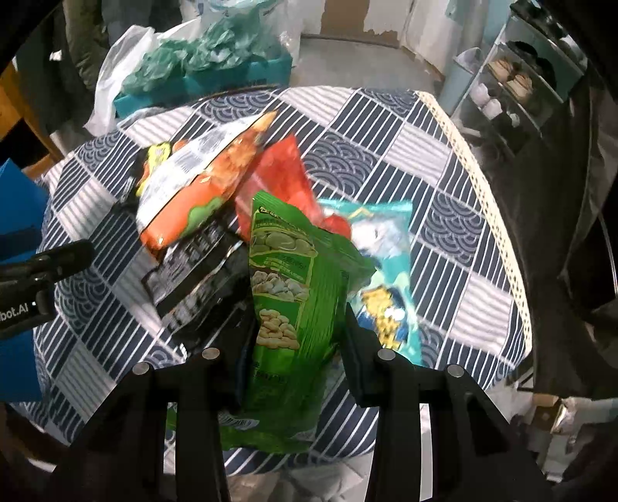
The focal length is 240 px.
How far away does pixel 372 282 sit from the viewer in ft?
0.603

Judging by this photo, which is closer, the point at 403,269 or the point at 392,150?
the point at 403,269

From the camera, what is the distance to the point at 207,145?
0.548ft

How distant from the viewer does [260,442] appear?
0.085 meters

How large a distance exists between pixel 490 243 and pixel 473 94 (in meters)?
0.887

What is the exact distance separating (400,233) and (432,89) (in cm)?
131.1

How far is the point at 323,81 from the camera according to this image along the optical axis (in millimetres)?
859

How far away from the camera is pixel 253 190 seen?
20.3 centimetres

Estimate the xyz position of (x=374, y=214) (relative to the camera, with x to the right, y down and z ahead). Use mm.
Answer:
(71, -33, 216)

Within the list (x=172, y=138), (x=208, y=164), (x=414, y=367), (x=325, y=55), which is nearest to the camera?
(x=414, y=367)

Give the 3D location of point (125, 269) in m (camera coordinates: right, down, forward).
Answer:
(-0.174, 0.020, 0.193)

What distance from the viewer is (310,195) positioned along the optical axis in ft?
0.595

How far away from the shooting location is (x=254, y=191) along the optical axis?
204 mm

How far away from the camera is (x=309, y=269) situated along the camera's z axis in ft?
0.332

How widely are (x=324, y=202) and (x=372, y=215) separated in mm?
49

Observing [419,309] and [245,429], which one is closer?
[245,429]

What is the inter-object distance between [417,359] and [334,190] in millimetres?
180

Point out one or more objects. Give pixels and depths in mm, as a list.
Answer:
- green bag (286, 278): 99 mm
- table (444, 185): 233 mm
